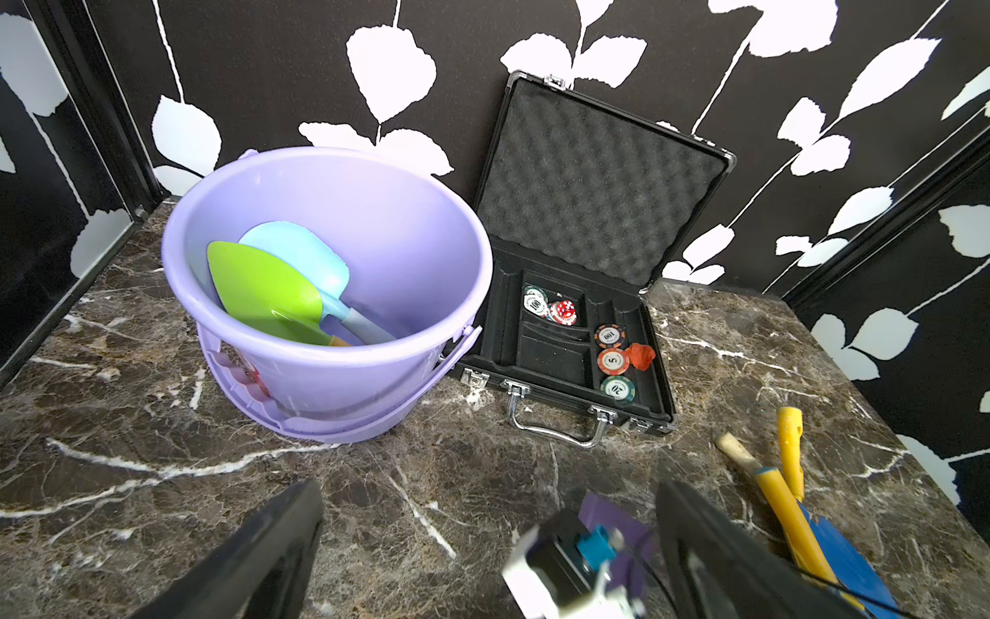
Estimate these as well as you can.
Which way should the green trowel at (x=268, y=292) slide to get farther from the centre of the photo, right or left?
left
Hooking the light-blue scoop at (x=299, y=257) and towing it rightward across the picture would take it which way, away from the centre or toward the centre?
toward the centre
